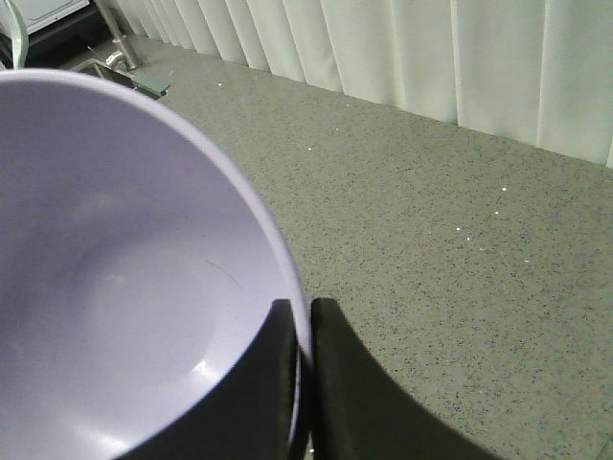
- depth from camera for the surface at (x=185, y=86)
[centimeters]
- Around 123.6 cm.
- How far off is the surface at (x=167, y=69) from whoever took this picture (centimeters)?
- I'd say 136.5 cm.
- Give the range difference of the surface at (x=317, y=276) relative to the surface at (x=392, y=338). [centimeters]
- About 9.9 cm further away.
